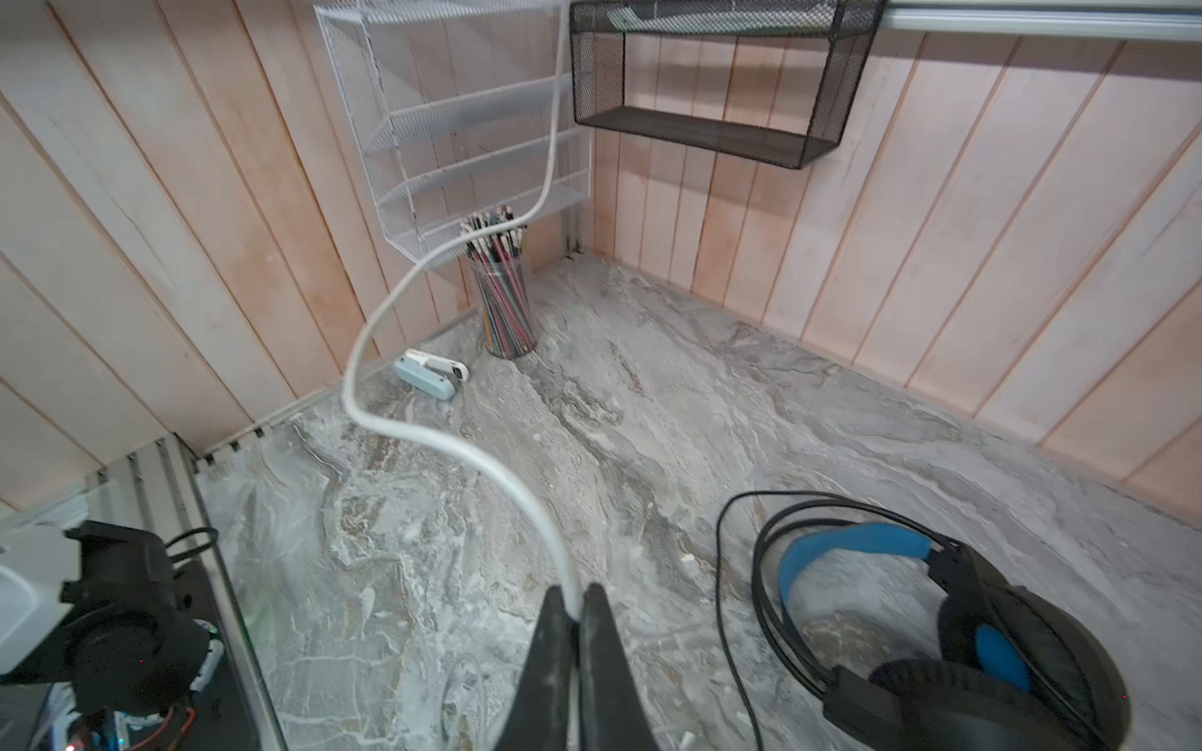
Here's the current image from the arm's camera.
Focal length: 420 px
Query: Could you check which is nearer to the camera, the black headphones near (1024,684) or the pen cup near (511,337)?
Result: The black headphones
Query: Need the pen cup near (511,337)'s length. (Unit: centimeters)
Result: 14.4 cm
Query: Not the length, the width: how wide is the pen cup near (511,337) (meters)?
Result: 0.065 m
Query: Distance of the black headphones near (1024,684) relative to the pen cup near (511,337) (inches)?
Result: 22.4 in
